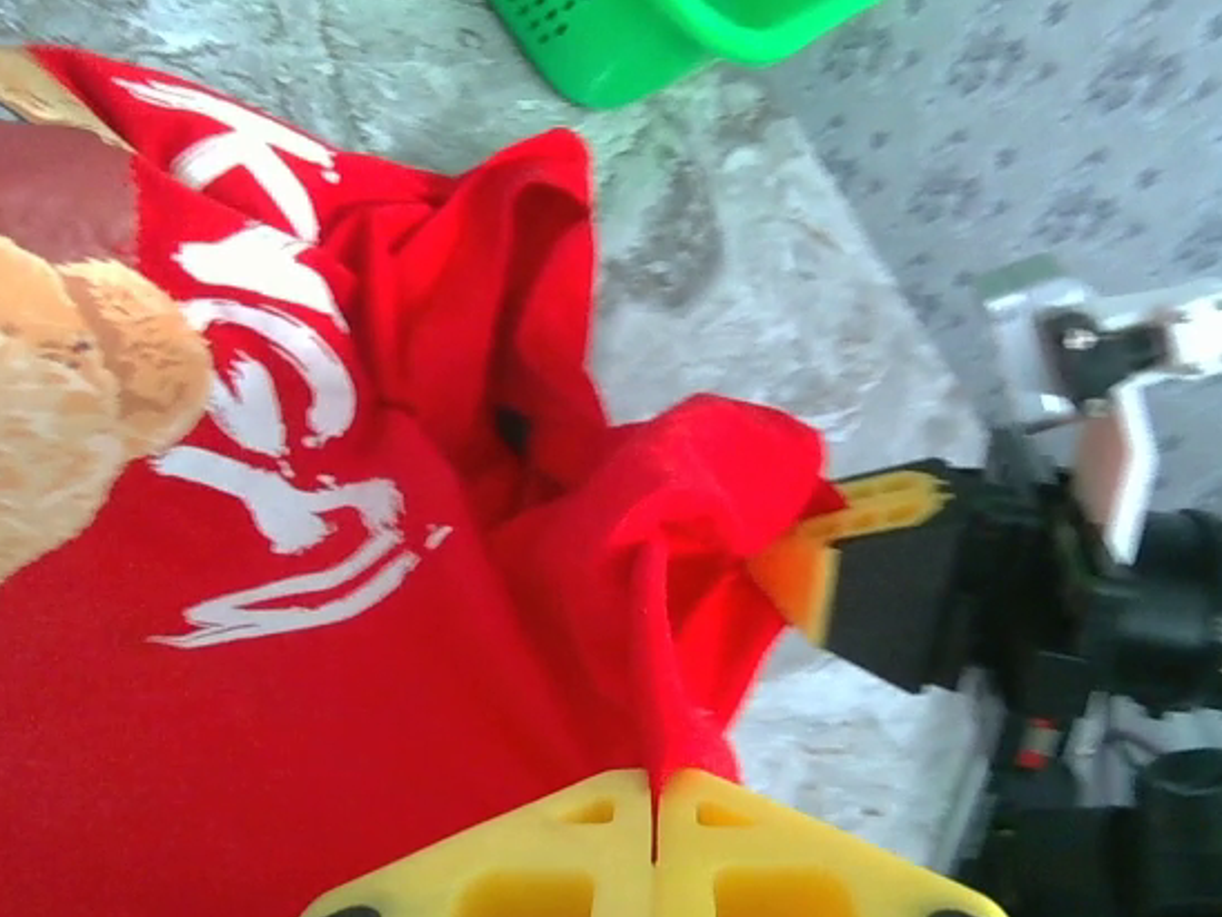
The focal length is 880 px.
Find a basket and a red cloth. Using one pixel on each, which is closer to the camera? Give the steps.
Basket: pixel (612, 27), depth ≈ 36.8 cm
Red cloth: pixel (150, 775), depth ≈ 20.7 cm
Compare the depths: 20.7 < 36.8
Answer: red cloth
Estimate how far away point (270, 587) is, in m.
0.234
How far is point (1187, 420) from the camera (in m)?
0.598
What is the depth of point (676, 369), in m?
0.412
